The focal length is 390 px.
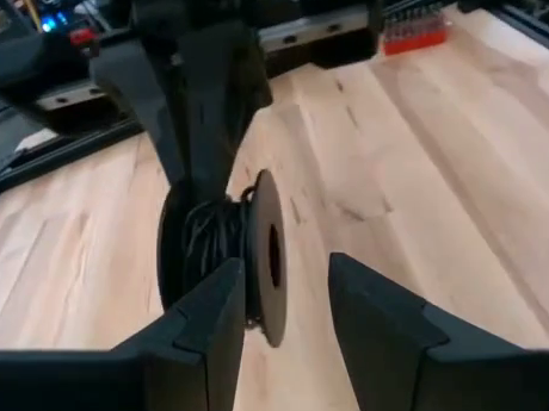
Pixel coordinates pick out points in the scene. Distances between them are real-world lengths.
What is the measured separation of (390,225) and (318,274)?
0.067 m

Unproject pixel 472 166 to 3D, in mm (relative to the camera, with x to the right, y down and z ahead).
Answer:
(155, -31, 312)

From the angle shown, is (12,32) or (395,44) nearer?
(395,44)

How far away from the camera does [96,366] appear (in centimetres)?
3.3

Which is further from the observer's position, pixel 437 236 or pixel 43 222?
pixel 43 222

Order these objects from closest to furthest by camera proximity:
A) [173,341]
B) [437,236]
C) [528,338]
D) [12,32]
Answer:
1. [173,341]
2. [528,338]
3. [437,236]
4. [12,32]

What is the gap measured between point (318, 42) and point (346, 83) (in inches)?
11.40

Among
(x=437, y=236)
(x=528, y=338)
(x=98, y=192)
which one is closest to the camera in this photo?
(x=528, y=338)

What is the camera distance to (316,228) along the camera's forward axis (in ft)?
1.066

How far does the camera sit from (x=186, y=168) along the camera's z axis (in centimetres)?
16.4

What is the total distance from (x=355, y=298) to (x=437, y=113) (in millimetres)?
328

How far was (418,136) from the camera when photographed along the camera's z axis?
357mm

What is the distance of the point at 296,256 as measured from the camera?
12.26 inches

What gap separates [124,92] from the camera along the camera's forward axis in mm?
171

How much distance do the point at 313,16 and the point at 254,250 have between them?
10.8 centimetres

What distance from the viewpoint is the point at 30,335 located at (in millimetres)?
355

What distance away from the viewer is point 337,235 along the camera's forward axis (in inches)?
12.26

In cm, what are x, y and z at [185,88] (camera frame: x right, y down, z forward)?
(-4.0, -5.2, 17.2)

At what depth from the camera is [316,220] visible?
330mm

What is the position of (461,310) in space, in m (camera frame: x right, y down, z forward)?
(0.113, 0.064, 0.239)

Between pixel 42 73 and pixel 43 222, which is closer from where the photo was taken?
pixel 42 73

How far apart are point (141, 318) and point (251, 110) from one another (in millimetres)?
218

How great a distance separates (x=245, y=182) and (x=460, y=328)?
1.115 feet
